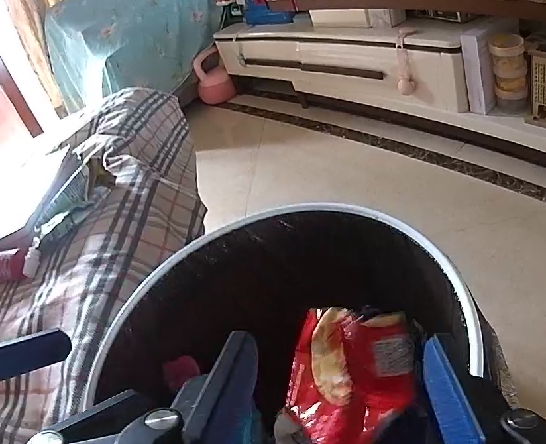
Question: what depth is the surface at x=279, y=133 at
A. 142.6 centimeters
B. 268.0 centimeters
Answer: A. 142.6 centimeters

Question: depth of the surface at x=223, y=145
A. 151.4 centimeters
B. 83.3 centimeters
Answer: A. 151.4 centimeters

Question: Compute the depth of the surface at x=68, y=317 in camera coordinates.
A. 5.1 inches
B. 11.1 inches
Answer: B. 11.1 inches

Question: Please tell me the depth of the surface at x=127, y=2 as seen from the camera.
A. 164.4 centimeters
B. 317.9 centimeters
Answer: A. 164.4 centimeters

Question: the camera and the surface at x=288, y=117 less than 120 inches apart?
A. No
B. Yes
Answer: B. Yes

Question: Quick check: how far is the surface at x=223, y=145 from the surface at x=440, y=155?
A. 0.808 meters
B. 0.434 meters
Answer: A. 0.808 meters

